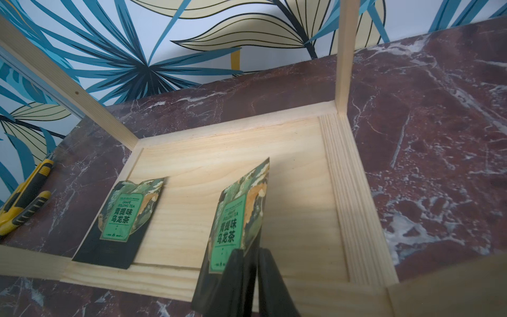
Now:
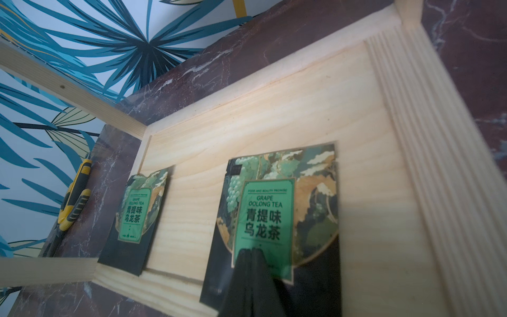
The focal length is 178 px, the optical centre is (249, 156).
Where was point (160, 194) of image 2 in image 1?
[153, 199]
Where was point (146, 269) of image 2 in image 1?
[134, 263]
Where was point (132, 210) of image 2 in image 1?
[121, 212]
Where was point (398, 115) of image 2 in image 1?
[331, 164]
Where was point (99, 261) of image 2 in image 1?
[74, 259]
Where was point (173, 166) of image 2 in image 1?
[167, 177]
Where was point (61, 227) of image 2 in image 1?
[1, 231]
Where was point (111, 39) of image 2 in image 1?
[111, 54]
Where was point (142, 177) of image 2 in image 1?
[131, 183]
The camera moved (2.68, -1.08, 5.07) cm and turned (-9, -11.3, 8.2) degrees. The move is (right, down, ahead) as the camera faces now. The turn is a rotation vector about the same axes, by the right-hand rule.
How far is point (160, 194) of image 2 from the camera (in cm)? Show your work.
Match in image 1: (153, 199)
Lens distortion: small
With the camera's turn undone = (153, 199) rotated by (9, 11.3, -8.2) degrees = (201, 178)
Shift in x = 201 - 160 = 41 px
Pixels from centre = 201 - 249 = -48 px
Depth = (focal length * move right - pixels from centre * move ahead) / shift = (178 * 2.68 - (-48) * 5.07) / 41 = (477.04 - (-243.36)) / 41 = 720.4 / 41 = 17.6 cm
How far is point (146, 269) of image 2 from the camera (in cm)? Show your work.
Match in image 1: (134, 263)
Lens distortion: small, but non-square pixels can throw off triangulation
Depth by eye: about 15.3 cm
